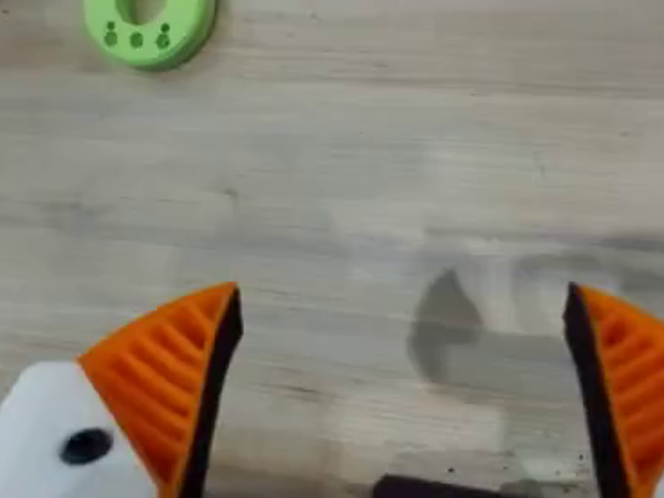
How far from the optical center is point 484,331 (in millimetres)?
405

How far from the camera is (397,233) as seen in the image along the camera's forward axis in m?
0.422

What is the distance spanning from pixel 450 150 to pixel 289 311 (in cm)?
14.9

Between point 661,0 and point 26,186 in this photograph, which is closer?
point 661,0

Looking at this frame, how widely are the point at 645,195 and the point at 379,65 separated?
18.4 centimetres

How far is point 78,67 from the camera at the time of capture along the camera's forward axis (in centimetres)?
49.1

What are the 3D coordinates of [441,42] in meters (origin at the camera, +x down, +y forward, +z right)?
(-0.131, 0.415, 0.069)

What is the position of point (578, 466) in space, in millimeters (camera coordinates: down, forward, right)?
(133, 387, 150)

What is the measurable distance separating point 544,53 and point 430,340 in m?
0.192

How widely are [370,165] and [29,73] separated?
26.4 cm

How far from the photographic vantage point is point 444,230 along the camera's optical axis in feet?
1.356

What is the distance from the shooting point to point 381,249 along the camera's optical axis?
1.394 feet

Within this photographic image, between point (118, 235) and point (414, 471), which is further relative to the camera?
point (118, 235)

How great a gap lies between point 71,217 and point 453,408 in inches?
11.85

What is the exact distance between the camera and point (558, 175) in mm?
393

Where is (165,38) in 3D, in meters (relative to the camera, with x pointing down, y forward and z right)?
(-0.140, 0.454, -0.110)

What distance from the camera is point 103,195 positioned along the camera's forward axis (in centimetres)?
48.4

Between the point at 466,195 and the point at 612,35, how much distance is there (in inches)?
5.09

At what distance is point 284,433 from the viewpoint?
0.444m

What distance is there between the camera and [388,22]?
42.6 cm
